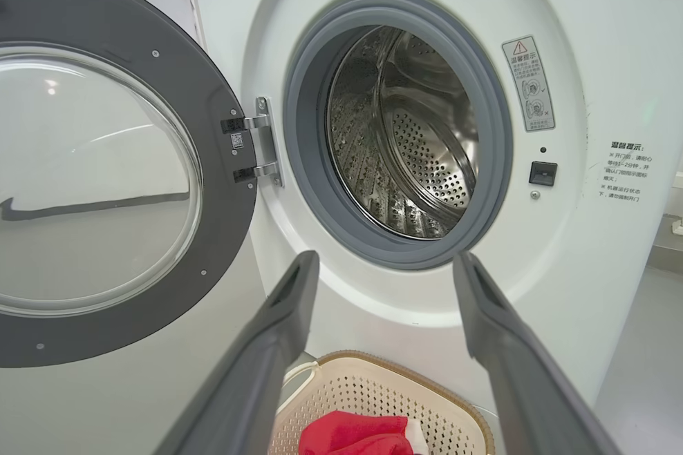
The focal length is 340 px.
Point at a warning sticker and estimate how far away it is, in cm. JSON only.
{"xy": [521, 52], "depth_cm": 29.8}
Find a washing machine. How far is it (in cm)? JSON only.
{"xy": [428, 108], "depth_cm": 76.7}
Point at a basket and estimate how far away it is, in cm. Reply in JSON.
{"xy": [361, 384], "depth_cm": 58.9}
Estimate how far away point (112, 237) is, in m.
0.437
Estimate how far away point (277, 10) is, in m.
0.445
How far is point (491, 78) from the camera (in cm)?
32.4
